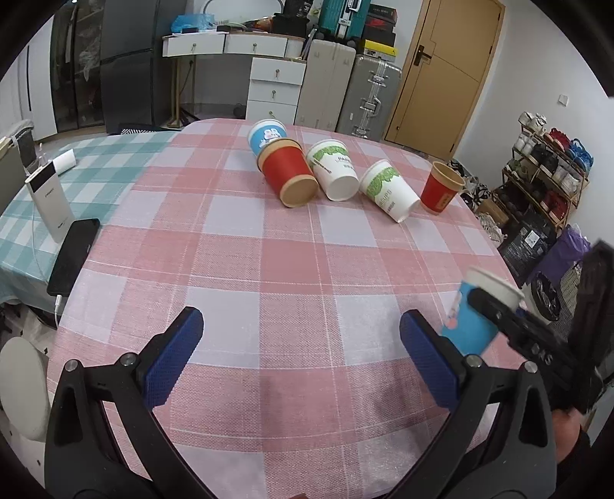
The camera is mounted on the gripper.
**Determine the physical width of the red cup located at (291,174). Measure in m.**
About 0.061 metres across.

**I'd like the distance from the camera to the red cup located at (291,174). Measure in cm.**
The red cup located at (291,174) sits about 30.0 centimetres away.

